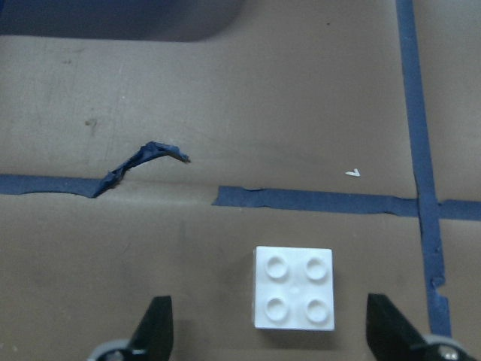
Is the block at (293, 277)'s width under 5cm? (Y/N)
Y

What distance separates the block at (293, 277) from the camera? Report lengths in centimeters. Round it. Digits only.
14

